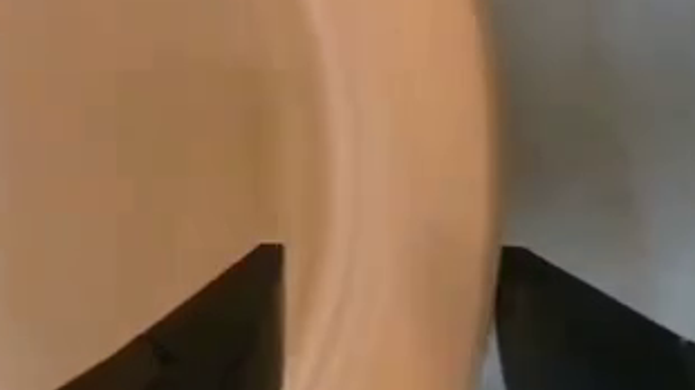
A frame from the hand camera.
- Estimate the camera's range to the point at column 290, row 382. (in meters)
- The camera is 0.134 meters from the point at column 290, row 382.
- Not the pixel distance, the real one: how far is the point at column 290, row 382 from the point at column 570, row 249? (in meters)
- Estimated: 0.058 meters.
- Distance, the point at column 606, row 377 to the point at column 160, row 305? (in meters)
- About 0.092 meters, straight-line.
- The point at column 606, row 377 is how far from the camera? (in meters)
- About 0.073 meters from the camera.
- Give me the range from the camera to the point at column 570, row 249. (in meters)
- Its depth is about 0.138 meters.
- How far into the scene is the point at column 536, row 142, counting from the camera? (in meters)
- Close to 0.134 meters.
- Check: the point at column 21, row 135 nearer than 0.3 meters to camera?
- Yes.
